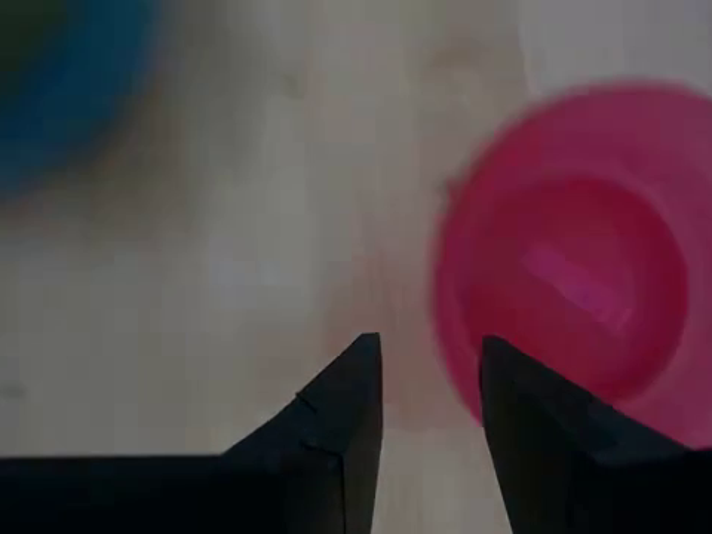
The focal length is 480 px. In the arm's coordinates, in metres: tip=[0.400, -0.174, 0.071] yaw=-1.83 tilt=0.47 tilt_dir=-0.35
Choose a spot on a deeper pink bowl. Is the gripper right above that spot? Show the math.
Deeper pink bowl: at (640, 251)
Where the gripper would land: (399, 339)
Gap right in the picture ≈ 0.091 m
Gap up in the picture ≈ 0.032 m
Picture right, in the arm's axes = (cos(yaw), sin(yaw)) = (cos(-1.83), sin(-1.83)) = (-0.256, -0.967)
Picture up, in the arm's axes = (-sin(yaw), cos(yaw)) = (0.967, -0.256)
Move = gap right · picture right + gap up · picture up = 0.091 · (-0.256, -0.967) + 0.032 · (0.967, -0.256) = (0.008, -0.096) m
Goal = tip + move = (0.400, -0.174) + (0.008, -0.096) = (0.408, -0.270) m
Distance to move = √(0.008² + (-0.096)²) = 0.096 m
Lined up (within 0.02 m)? 0.096 ≥ 0.02, so no
